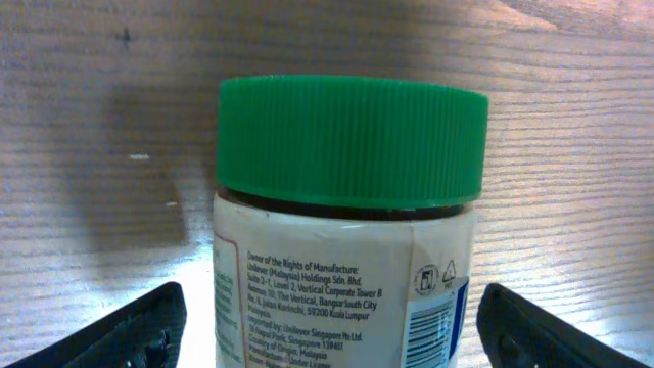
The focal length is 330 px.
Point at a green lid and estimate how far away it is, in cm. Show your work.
Position in the image: (380, 164)
Edge pixels: (347, 206), (355, 78)
Apparent size = √((355 − 347)² + (206 − 78)²) = 128 px
Real size ≈ 2.1 cm
Distance from the camera = focal length × real size ÷ apparent size = 330 × 2.1 ÷ 128 = 5.4 cm
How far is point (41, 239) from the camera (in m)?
0.100
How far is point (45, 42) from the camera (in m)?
0.091
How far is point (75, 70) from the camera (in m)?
0.094
